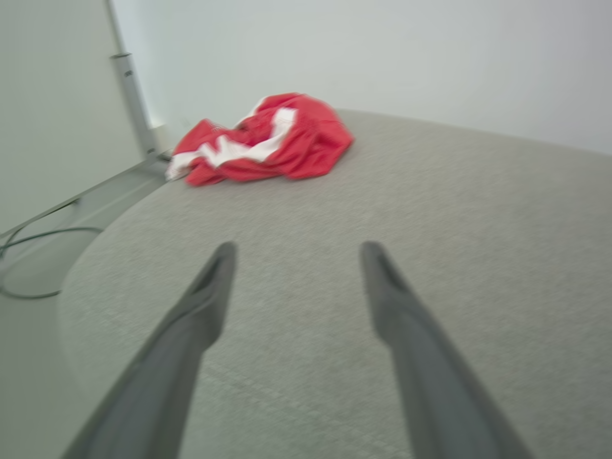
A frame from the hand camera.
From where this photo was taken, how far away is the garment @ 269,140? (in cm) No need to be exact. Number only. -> 31
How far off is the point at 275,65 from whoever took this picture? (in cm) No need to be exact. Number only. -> 74
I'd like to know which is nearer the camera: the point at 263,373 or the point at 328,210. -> point at 263,373
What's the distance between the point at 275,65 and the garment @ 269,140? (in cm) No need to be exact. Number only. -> 52
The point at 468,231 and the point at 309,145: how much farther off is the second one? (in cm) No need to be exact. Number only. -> 5
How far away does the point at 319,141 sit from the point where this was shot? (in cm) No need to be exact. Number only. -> 36
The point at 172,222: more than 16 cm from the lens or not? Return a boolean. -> True
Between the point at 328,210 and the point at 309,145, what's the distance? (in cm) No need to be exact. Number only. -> 7
